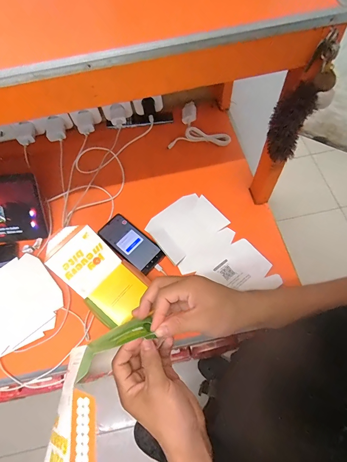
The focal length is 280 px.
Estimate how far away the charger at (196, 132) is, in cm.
83.4
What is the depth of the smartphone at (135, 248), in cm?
68.5
